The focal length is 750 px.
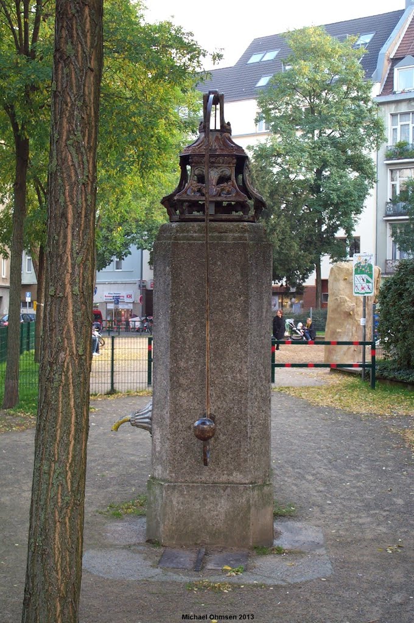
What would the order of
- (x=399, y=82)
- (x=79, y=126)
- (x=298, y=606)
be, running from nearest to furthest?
(x=79, y=126)
(x=298, y=606)
(x=399, y=82)

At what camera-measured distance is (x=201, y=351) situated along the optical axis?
591 centimetres

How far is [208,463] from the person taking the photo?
19.4 feet

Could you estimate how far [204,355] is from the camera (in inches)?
233

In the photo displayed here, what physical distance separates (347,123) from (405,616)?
3844cm

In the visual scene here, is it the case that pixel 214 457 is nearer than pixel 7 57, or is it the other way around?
pixel 214 457

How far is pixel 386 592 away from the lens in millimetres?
4977

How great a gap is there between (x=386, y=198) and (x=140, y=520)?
152 ft

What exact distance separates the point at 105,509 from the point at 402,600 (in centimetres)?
317

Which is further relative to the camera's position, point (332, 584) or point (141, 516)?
point (141, 516)

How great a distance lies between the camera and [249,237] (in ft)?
19.5

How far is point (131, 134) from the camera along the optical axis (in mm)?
13047

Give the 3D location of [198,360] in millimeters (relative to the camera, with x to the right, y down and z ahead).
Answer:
(-69, 384, 5906)

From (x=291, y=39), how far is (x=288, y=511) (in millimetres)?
37238

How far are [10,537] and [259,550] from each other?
2019 mm

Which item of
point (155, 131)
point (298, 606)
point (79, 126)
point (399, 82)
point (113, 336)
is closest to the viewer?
point (79, 126)

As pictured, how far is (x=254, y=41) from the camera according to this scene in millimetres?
59594

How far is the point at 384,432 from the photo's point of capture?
37.1 feet

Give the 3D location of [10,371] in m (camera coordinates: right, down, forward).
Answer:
(-3.41, 1.04, 13.05)

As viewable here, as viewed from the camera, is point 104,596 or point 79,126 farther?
point 104,596

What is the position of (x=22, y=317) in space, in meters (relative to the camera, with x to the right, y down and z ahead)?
(-11.42, 0.40, 46.75)

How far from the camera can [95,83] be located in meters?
3.47

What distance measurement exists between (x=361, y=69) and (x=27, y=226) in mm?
26563
